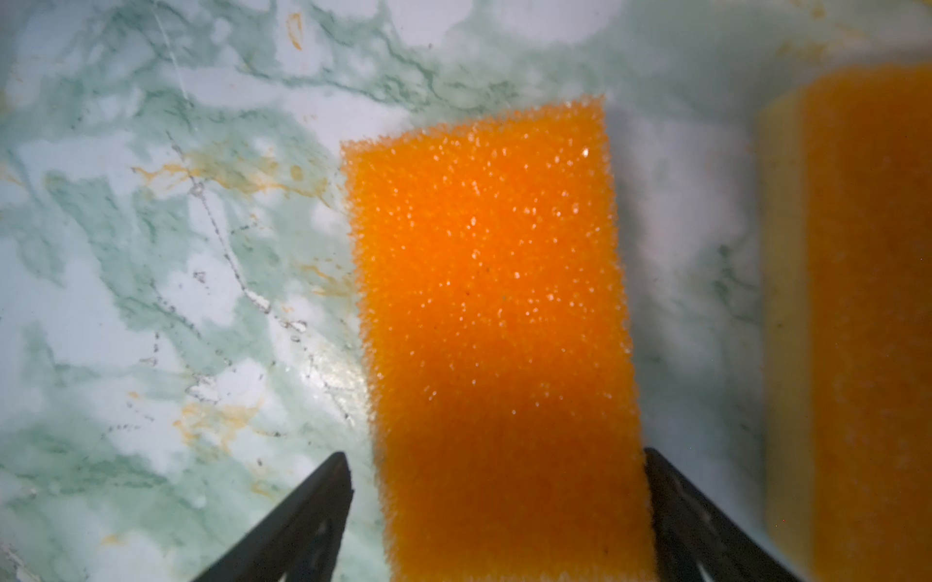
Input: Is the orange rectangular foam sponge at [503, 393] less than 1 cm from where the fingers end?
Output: no
